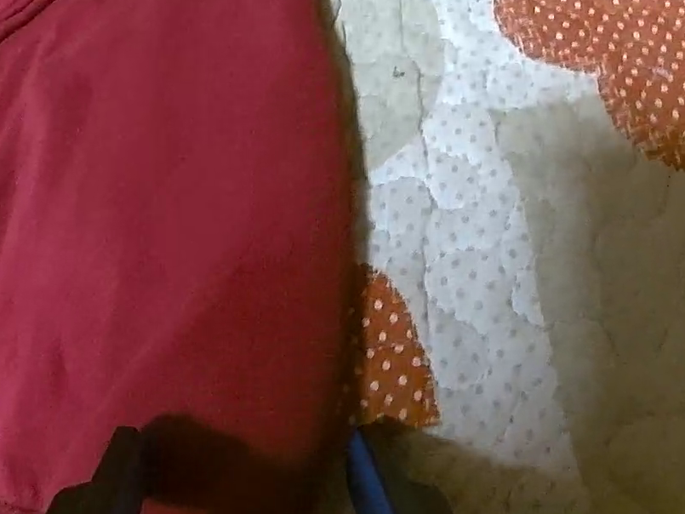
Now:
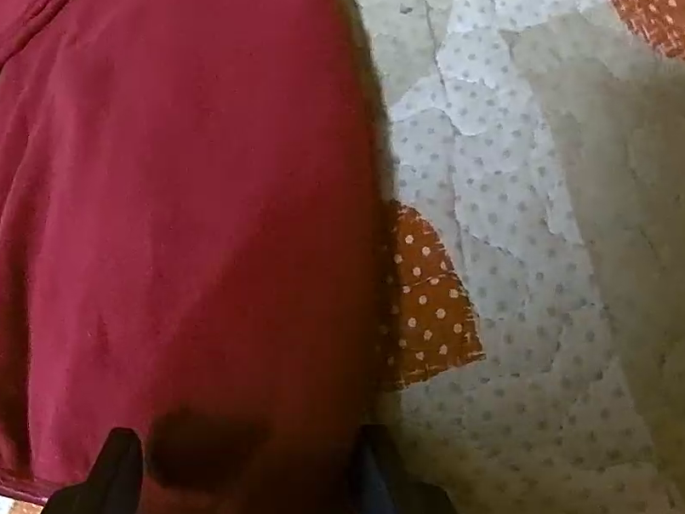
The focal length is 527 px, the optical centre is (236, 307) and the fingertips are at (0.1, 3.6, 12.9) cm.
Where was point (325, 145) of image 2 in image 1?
[302, 201]
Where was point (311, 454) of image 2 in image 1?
[271, 501]
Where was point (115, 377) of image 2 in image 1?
[69, 405]
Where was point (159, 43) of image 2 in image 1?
[141, 70]
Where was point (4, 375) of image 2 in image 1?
out of view
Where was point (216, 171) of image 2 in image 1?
[189, 213]
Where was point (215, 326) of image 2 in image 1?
[178, 369]
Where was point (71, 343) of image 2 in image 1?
[23, 363]
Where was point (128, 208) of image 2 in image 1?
[94, 236]
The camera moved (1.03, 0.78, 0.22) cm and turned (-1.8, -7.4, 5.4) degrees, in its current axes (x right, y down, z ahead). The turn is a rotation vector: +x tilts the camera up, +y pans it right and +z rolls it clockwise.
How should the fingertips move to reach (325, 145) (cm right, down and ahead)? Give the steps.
Match in image 1: (302, 201)
Lens distortion: small
With the camera's turn undone = (302, 201) rotated by (1.8, 7.4, -5.4) degrees = (362, 172)
Shift in x = 362 - 325 = 37 px
Pixels from centre = 362 - 236 = 126 px
Depth = (focal length * move right - pixels from centre * move ahead) / shift = (527 * 1.03 - 126 * 0.22) / 37 = (542.81 - 27.72) / 37 = 515.09 / 37 = 13.9 cm
Right of the camera ~ 2.4 cm
Down from the camera ~ -4.5 cm
Offset = (right, down, depth) - fingertips = (2.4, -4.5, 13.9) - (0.1, 3.6, 12.9) = (2.3, -8.1, 1.0) cm
Between the fingers? no
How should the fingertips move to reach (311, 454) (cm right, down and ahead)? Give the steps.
Match in image 1: (271, 501)
Lens distortion: small
With the camera's turn undone = (271, 501) rotated by (1.8, 7.4, -5.4) degrees = (357, 479)
Shift in x = 357 - 311 = 46 px
Pixels from centre = 357 - 236 = 121 px
Depth = (focal length * move right - pixels from centre * move ahead) / shift = (527 * 1.03 - 121 * 0.22) / 46 = (542.81 - 26.62) / 46 = 516.19 / 46 = 11.2 cm
Right of the camera = (x - centre x) * depth / focal length = (311 - 236) * 11.2 / 527 = 1.6 cm
Down from the camera = (y - centre y) * depth / focal length = (454 - 307) * 11.2 / 527 = 3.1 cm
Offset = (right, down, depth) - fingertips = (1.6, 3.1, 11.2) - (0.1, 3.6, 12.9) = (1.5, -0.5, -1.7) cm
Between the fingers? yes
